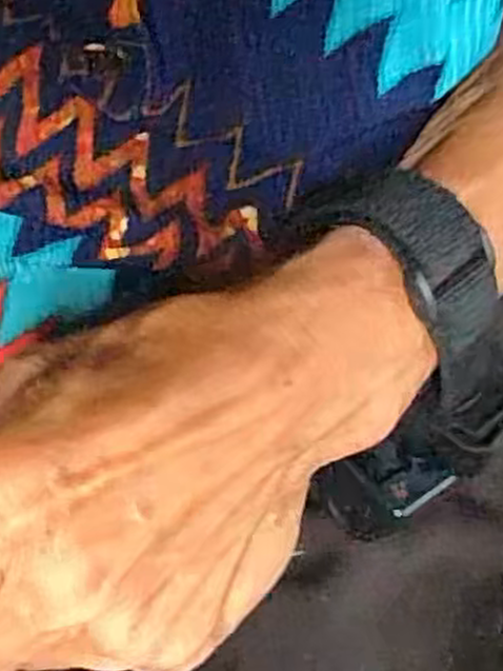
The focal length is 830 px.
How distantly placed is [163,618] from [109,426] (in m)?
0.041

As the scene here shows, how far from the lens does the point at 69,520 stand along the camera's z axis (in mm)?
151

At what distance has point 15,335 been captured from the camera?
0.767ft

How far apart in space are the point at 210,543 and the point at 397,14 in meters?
0.129

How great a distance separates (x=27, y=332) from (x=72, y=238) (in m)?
0.034

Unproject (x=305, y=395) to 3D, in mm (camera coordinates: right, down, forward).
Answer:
(11, 13, 185)

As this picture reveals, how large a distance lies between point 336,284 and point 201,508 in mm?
58

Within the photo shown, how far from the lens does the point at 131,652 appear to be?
0.539 ft

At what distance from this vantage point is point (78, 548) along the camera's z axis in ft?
0.502

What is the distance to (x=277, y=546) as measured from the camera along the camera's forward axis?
0.621 feet

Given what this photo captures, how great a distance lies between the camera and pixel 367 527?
0.753 ft

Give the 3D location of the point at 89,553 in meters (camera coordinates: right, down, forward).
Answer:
(-0.030, 0.040, 0.154)

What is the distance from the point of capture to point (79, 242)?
0.722 ft

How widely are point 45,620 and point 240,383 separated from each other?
60 mm

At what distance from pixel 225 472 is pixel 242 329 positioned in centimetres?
3.0

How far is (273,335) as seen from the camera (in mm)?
181

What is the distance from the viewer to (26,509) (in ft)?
0.482

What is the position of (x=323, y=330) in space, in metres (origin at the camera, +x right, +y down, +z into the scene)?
(0.015, -0.001, 0.186)
